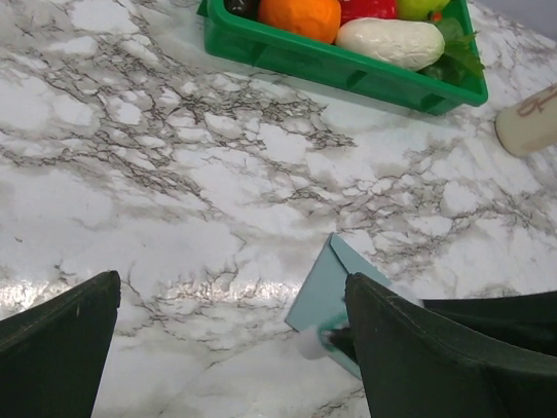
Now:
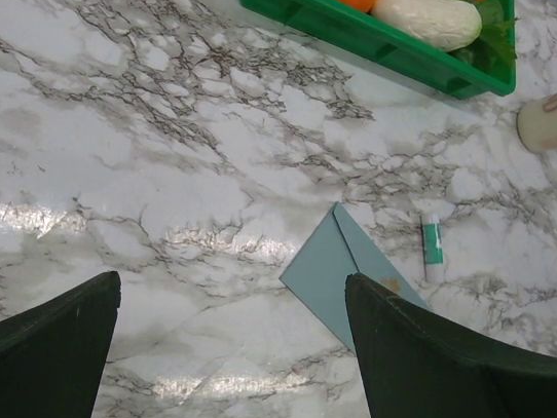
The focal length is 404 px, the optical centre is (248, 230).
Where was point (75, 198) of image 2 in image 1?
[57, 266]
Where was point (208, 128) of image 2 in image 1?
[189, 176]
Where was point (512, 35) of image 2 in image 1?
[475, 48]
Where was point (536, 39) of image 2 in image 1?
[497, 51]
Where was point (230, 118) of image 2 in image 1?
[211, 163]
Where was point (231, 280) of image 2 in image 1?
[234, 331]
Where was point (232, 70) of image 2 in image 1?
[207, 115]
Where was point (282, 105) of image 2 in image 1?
[261, 143]
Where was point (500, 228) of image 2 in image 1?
[502, 236]
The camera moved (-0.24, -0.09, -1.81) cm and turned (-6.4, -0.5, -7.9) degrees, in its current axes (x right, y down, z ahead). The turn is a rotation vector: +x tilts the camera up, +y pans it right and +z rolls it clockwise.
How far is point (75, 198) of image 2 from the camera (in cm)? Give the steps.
Same point in image 1: (57, 266)
Lens distortion: small
With the camera's turn undone = (57, 266) rotated by (6.4, 0.5, 7.9) degrees = (61, 195)
Disparity in x = 61 - 75 = -14 px
Pixels from centre = 61 - 248 = -187 px
Depth = (focal length × move right - pixels from centre × move ahead) / disparity = (404 × (-0.24) - (-187) × (-1.81)) / (-14) = (-96.96 - 338.47) / (-14) = -435.43 / (-14) = 31.1 cm
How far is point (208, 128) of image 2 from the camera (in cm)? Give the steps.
Same point in image 1: (189, 176)
Lens distortion: small
With the camera's turn undone = (189, 176) rotated by (6.4, 0.5, 7.9) degrees = (203, 122)
Disparity in y = 122 - 128 = -6 px, too small to triangulate
Depth ≈ 37.4 cm
